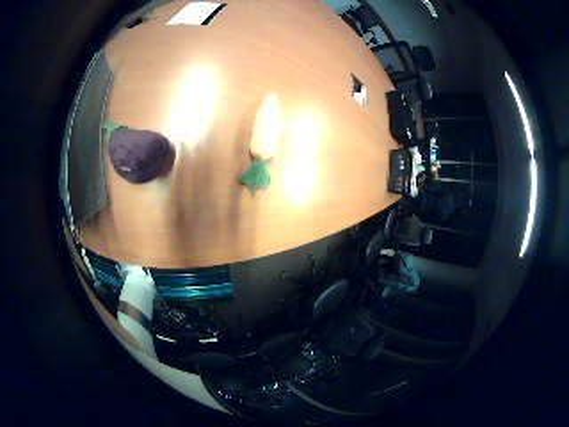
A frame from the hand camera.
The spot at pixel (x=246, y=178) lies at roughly 27.6 centimetres from the camera.
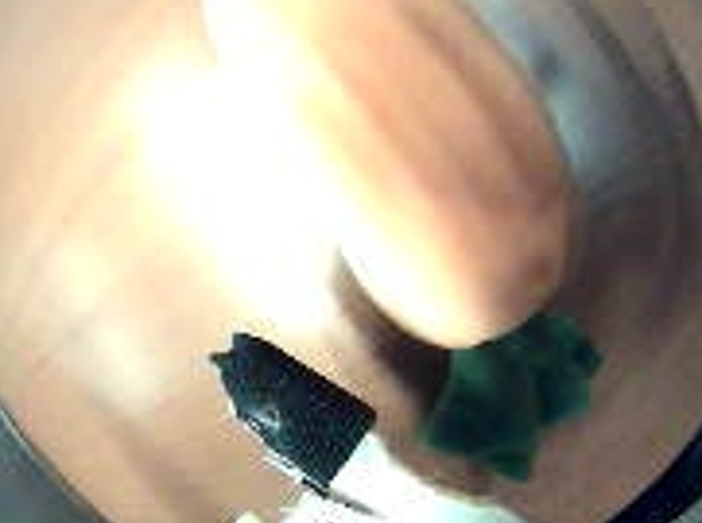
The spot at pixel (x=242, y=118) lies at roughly 9.9 centimetres from the camera.
